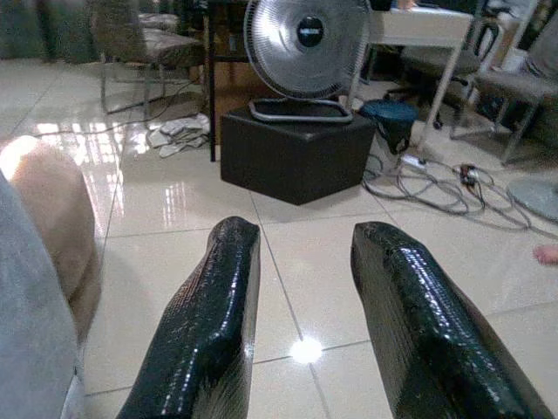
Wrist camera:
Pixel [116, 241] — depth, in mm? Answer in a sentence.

From where the picture was taken, pixel [116, 241] is about 1112 mm away.

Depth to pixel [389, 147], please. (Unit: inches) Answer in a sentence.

Pixel [389, 147] lies at roughly 58.8 in from the camera.

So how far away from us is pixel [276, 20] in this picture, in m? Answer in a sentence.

Pixel [276, 20] has a depth from the camera of 1.159 m.

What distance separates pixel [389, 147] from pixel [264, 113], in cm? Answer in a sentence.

distance from pixel [389, 147] to pixel [264, 113] is roughly 57.5 cm

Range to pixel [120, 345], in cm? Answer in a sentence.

Pixel [120, 345] is at a depth of 84.8 cm.

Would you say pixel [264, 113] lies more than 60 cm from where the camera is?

Yep

